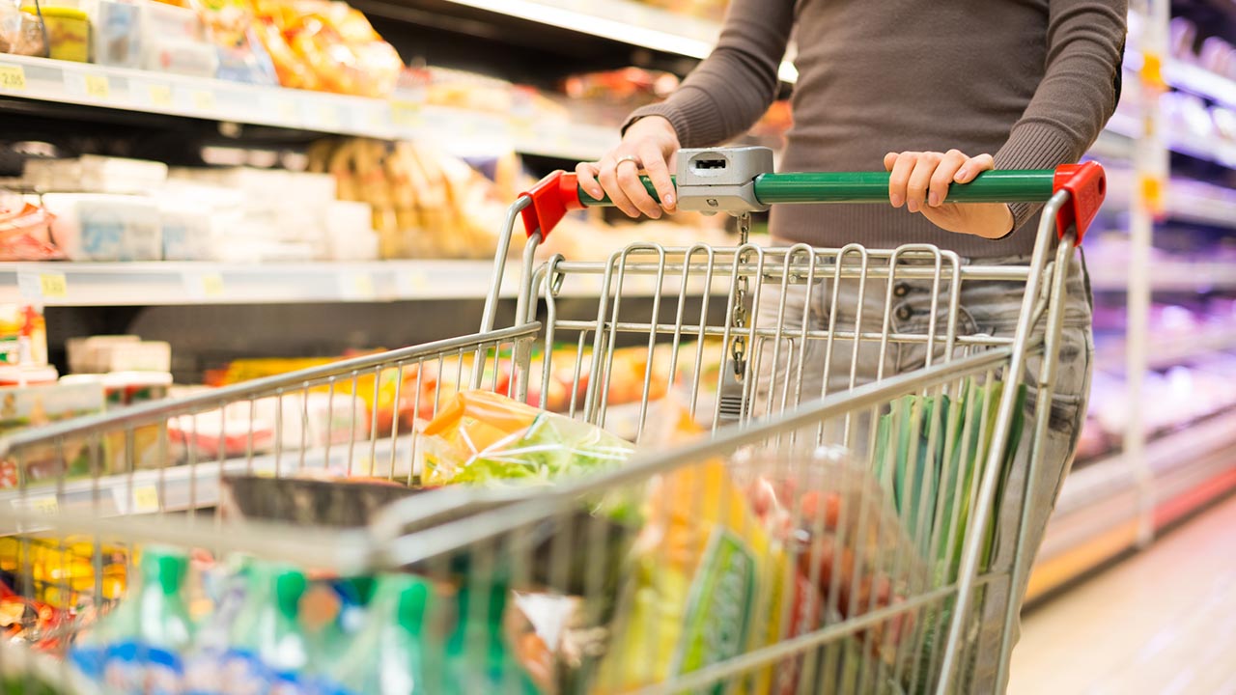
Prompt: I'm trying to tell which is farther from the camera, the green bottle seen at (267, 633) or the cart chain. Return JSON.
Response: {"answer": "cart chain"}

Prompt: Can you tell how far the yellow food package seen at (695, 586) is from the camera in metres? Return JSON.
Response: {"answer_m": 1.32}

Prompt: Give me the depth of the bottle in cart seen at (389, 645). I need it in metres. Return JSON.
Response: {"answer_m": 1.23}

Prompt: how wide is the cart chain, more than 0.03 m? Return JSON.
Response: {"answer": false}

